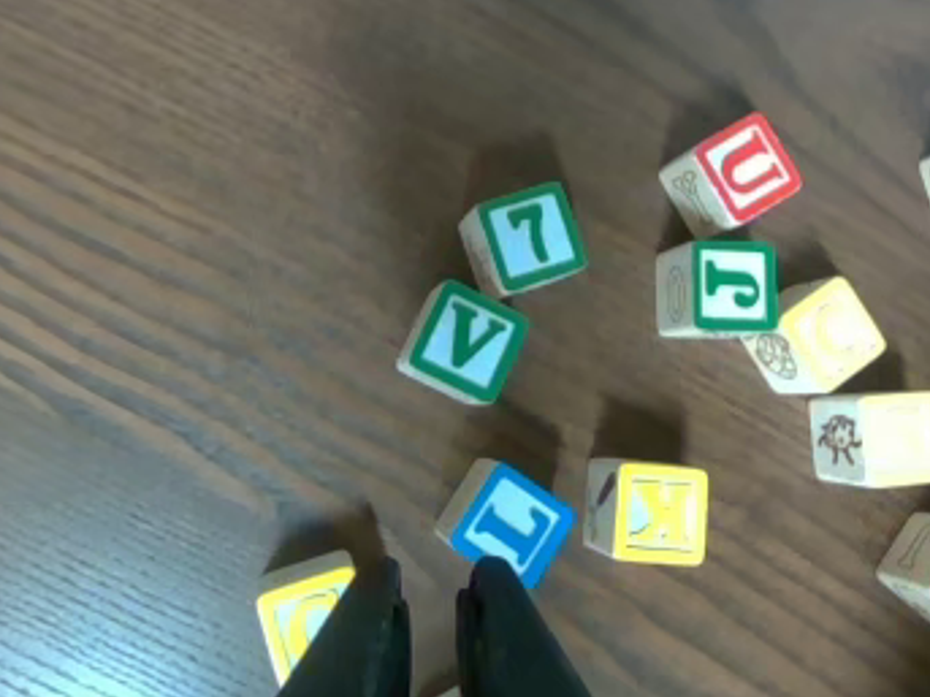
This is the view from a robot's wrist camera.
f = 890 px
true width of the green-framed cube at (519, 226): 1.4 in
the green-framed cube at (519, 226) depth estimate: 11.0 in
